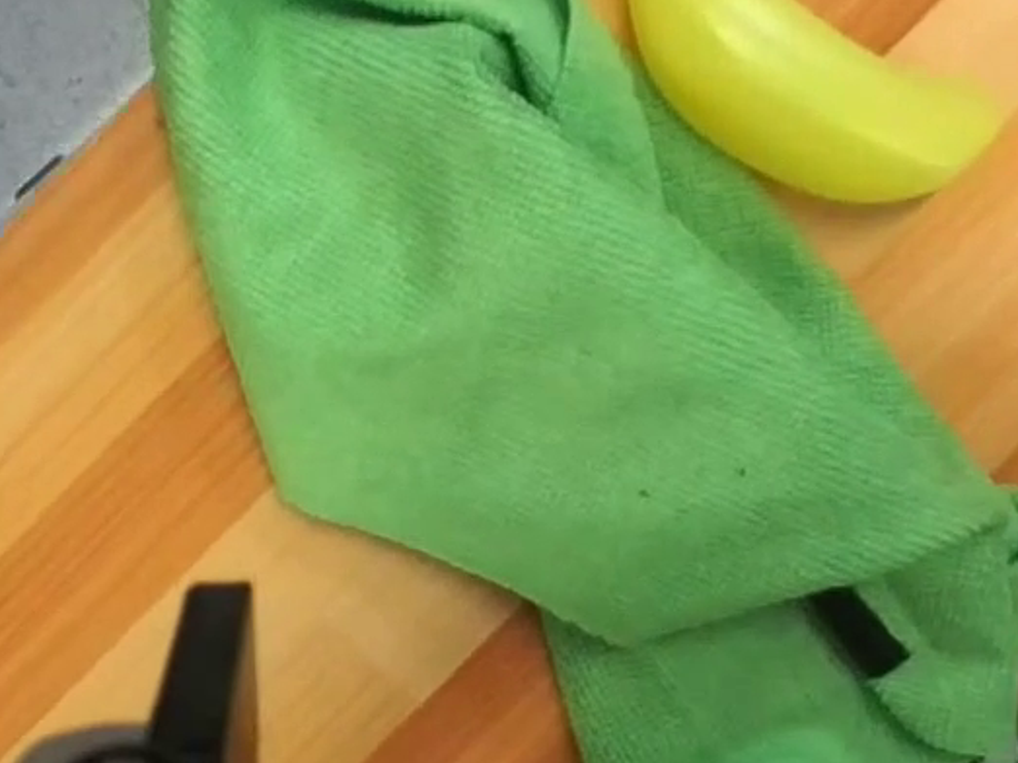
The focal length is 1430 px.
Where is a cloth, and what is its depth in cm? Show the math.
Position in the image: (524, 275)
Opposite edges: (330, 523), (774, 203)
Size in pixels = sqrt((774 - 330)^2 + (523 - 203)^2) = 547 px
Physical size: about 11.6 cm
Distance = focal length * physical size / size in pixels = 1430 * 11.6 / 547 = 30.3 cm
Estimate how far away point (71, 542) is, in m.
0.30
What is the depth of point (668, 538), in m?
0.30
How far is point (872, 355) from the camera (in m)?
0.31
